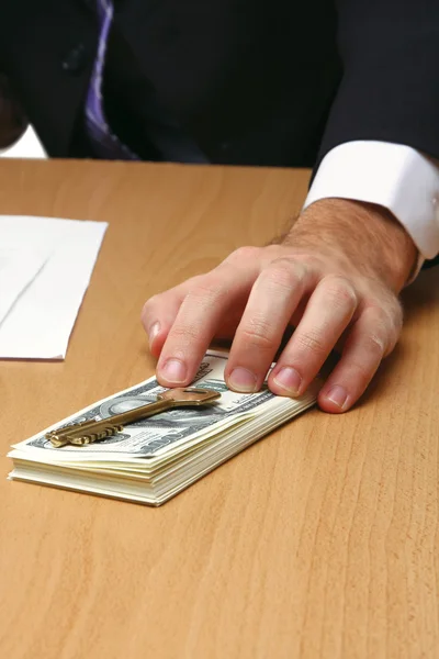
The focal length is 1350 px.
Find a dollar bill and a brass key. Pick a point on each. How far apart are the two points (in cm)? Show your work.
Dollar bill: pixel (160, 437), depth ≈ 56.3 cm
Brass key: pixel (128, 416), depth ≈ 58.3 cm
Difference in the image plane ≈ 1.6 cm
Depth difference = 58.3 - 56.3 = 2.0 cm
Distance = √(difference in the image plane² + depth difference²) = √(1.6² + 2.0²) = 2.6 cm
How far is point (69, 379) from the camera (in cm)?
64.5
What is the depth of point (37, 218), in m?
0.866
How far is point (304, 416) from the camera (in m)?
0.608
